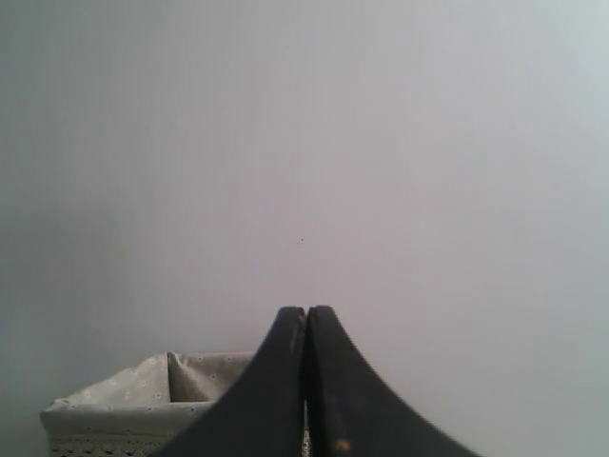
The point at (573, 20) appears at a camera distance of 71cm.
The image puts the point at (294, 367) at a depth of 9cm.
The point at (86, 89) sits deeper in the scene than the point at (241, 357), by 12cm.
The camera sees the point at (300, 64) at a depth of 78cm.
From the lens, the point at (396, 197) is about 76cm away.
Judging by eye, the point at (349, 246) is 76cm from the camera.
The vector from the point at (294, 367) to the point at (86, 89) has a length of 86cm.
